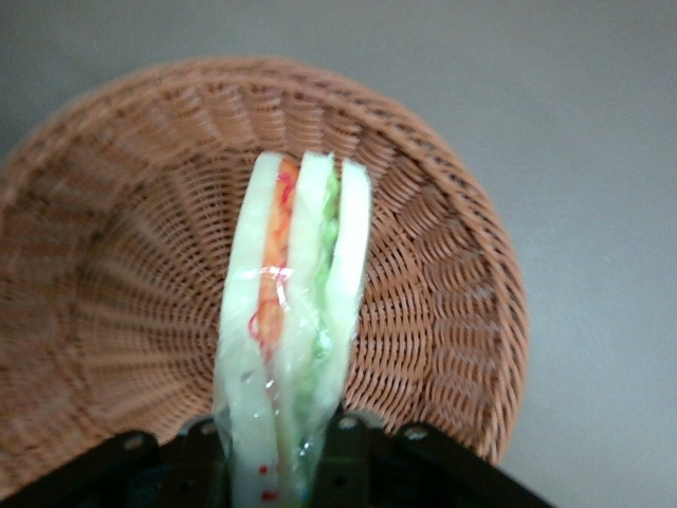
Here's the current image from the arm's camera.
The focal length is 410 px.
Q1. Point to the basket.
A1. (107,275)

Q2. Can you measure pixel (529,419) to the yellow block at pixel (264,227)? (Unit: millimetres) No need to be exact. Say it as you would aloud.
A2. can't see any yellow block

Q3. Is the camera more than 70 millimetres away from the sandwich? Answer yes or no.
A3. yes

